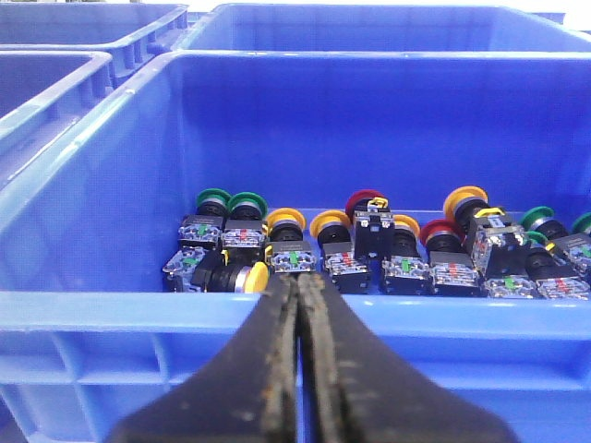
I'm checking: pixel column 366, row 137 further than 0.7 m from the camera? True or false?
False.
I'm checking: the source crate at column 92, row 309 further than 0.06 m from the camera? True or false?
True.
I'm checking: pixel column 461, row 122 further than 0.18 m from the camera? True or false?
True.
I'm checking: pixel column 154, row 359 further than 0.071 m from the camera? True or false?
True.
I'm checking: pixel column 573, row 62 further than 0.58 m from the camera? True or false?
False.
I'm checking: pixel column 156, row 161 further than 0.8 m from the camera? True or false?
False.
